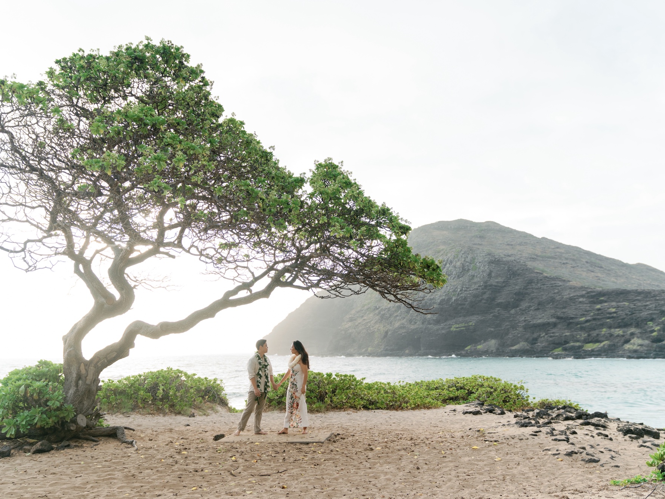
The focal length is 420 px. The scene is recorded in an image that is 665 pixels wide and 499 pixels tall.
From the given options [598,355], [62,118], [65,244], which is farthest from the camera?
[598,355]

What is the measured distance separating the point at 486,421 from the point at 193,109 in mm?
11782

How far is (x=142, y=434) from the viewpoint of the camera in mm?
10679

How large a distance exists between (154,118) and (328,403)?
11.7m

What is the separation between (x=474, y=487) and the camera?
663 cm

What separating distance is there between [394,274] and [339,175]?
9.29ft

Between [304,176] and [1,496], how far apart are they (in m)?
7.96

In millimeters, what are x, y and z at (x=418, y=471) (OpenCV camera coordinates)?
(1501, 3913, 7390)

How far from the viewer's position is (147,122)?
7197 millimetres

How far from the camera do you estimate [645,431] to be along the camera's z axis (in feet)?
35.2

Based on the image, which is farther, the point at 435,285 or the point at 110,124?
the point at 435,285

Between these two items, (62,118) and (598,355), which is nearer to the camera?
(62,118)

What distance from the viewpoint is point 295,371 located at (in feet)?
32.1

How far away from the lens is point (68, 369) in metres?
9.72

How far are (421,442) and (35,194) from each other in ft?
32.6

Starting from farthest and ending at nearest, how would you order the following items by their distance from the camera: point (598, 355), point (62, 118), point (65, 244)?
point (598, 355) → point (65, 244) → point (62, 118)

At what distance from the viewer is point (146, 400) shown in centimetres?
1434

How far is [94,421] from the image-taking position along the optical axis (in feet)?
32.3

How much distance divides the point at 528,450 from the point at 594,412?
5472 millimetres

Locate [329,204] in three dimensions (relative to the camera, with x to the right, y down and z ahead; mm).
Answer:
(-87, -1062, 9868)

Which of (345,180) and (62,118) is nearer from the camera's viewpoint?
(62,118)

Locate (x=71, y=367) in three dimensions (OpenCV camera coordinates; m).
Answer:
(-6.15, 2.79, 9.70)

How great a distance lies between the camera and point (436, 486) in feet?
21.8
